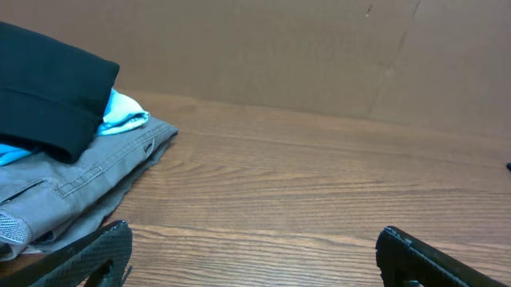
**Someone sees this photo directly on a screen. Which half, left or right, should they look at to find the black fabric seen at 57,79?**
Left.

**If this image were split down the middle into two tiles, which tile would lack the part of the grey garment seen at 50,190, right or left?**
Right.

